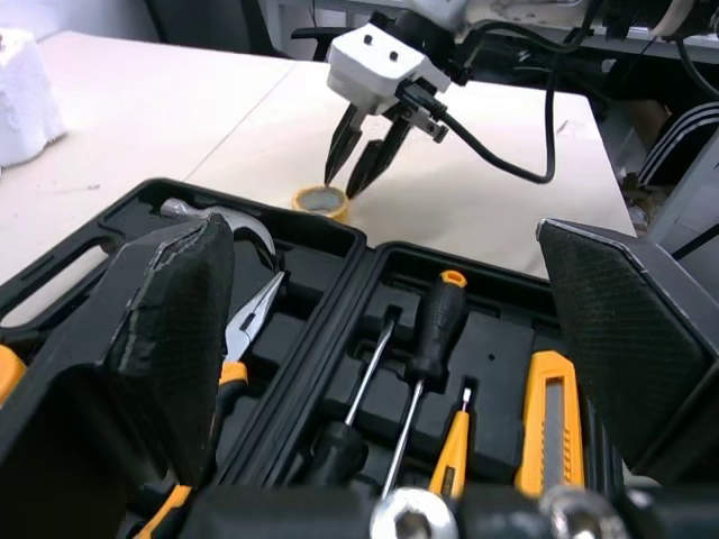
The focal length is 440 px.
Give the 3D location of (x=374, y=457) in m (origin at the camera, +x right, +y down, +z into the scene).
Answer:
(0.007, 0.092, 0.214)

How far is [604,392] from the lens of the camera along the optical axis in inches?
2.97

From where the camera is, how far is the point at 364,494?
50 millimetres

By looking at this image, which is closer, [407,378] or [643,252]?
[643,252]

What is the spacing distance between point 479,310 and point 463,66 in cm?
16.5

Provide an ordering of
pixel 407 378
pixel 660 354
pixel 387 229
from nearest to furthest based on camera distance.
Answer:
pixel 660 354 < pixel 407 378 < pixel 387 229

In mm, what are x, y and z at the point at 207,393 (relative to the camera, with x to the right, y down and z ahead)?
(-27, 22, 77)

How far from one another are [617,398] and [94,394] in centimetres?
7.8

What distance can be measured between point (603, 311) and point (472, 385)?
17.3 centimetres

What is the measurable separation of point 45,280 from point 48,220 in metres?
0.134

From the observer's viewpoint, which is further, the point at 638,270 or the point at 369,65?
the point at 369,65

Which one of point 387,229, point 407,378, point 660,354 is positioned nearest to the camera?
point 660,354

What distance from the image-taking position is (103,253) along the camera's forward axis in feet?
1.113

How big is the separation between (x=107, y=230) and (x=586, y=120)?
1.722 ft

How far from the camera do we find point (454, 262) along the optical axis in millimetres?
283

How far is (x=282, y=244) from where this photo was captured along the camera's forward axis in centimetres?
31.9

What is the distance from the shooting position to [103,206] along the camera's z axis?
0.403m

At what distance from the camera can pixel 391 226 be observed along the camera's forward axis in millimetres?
361

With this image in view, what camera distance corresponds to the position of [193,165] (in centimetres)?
44.1

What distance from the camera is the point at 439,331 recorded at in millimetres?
247

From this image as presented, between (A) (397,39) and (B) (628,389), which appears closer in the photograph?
(B) (628,389)

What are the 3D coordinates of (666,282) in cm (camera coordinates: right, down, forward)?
(4.5, 0.2, 6.5)

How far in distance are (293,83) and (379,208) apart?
0.304 m
